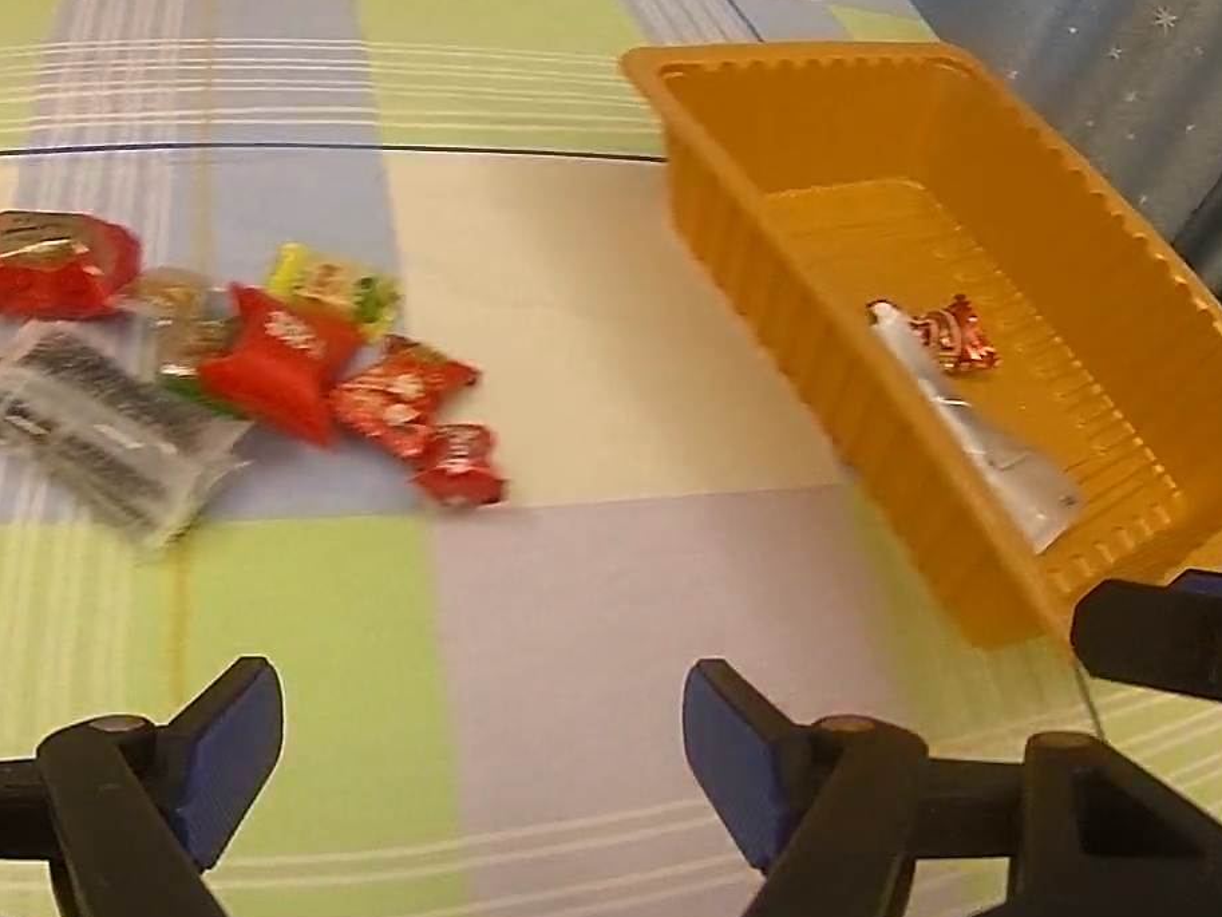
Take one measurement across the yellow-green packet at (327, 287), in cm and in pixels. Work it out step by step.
True size: about 4.8 cm
Opposite edges: (271, 268), (399, 313)
Size in the image = sqrt((399 - 271)^2 + (313 - 268)^2) = 136 px
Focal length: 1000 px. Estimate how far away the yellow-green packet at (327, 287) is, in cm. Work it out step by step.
Distance from the camera = focal length * true size / size in the image = 1000 * 4.8 / 136 = 35.3 cm
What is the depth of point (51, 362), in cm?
28.0
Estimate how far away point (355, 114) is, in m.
0.406
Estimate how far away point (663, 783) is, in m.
0.256
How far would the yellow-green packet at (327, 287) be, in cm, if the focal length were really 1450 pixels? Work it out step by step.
Distance from the camera = focal length * true size / size in the image = 1450 * 4.8 / 136 = 51.2 cm
